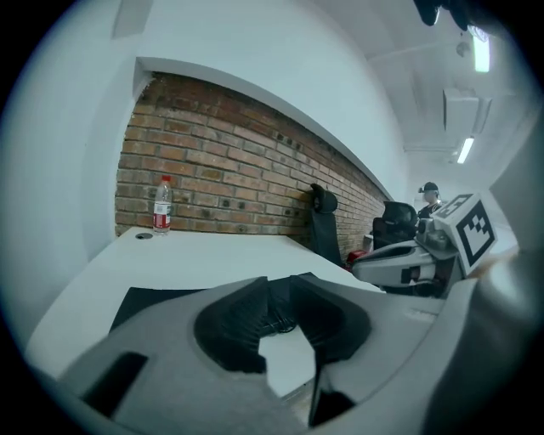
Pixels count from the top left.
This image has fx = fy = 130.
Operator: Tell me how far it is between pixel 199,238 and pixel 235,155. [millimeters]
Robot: 406 mm
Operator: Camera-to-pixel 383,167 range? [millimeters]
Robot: 1264 mm
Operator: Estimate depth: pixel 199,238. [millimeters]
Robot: 481 mm
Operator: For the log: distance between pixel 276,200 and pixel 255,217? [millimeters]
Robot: 159 mm
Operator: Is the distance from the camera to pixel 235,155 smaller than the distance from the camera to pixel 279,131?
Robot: yes
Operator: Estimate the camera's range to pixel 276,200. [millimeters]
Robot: 726 mm
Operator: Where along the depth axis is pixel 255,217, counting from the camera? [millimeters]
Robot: 679 mm
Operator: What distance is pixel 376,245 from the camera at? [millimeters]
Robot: 1024 mm
